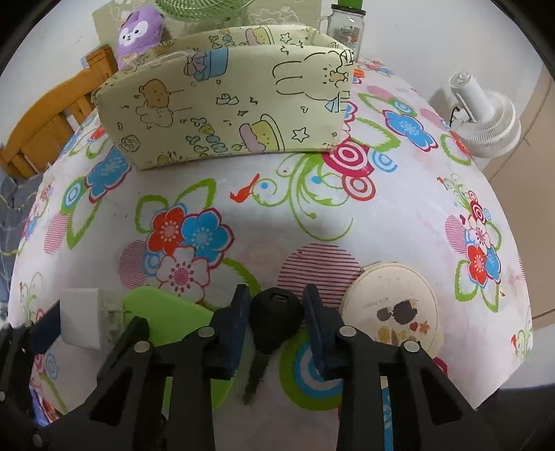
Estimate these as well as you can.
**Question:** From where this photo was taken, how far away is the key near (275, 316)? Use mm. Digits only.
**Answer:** 109

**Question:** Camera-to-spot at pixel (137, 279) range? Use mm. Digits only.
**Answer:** 130

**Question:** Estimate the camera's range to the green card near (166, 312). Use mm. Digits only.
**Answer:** 114

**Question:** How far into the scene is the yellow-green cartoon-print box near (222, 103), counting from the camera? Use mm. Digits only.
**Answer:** 124

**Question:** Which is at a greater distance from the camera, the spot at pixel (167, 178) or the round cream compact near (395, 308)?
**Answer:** spot at pixel (167, 178)

